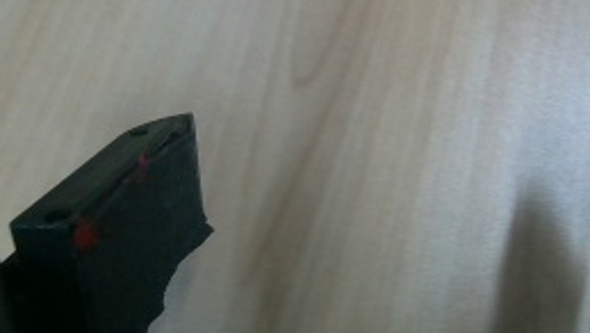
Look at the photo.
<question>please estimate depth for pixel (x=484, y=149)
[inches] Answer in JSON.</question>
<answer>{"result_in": 4.6}</answer>
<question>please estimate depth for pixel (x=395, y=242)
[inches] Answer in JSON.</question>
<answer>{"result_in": 4.5}</answer>
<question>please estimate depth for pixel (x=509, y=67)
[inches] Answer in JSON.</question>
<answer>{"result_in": 4.8}</answer>
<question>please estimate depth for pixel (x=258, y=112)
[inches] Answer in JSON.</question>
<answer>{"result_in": 5.1}</answer>
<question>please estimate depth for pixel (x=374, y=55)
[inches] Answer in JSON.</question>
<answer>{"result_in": 5.0}</answer>
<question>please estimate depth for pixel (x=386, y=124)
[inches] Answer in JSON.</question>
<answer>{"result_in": 4.8}</answer>
